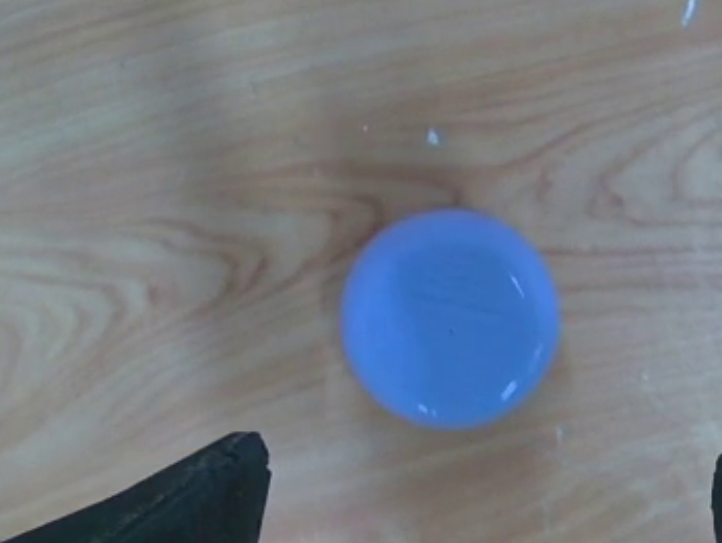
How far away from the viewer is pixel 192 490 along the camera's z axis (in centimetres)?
11.7

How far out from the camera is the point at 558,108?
0.604 feet

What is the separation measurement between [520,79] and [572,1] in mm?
20

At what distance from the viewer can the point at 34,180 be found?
19.6 centimetres

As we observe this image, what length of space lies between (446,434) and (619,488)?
0.157 ft

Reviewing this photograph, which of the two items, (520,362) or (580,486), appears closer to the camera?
(520,362)

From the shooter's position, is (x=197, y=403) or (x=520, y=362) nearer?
(x=520, y=362)

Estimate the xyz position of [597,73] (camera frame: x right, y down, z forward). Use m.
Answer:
(0.054, -0.045, 0.182)

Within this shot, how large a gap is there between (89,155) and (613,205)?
0.120m

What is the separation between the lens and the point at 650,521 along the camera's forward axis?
199 millimetres

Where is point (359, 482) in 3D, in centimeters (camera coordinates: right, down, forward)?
(0.0, 5.3, 20.3)

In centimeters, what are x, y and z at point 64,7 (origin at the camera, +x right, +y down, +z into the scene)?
(-6.2, -5.6, 18.9)

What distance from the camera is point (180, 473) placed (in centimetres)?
12.3

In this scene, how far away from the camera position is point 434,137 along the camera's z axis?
7.37 inches

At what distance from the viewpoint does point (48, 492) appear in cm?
20.9

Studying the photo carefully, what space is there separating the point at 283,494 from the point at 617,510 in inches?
3.41

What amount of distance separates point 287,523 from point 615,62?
5.42 inches

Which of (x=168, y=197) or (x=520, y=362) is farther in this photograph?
(x=168, y=197)

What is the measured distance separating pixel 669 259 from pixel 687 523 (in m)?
0.071

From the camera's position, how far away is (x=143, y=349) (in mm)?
201

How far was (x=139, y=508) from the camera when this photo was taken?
4.23 inches
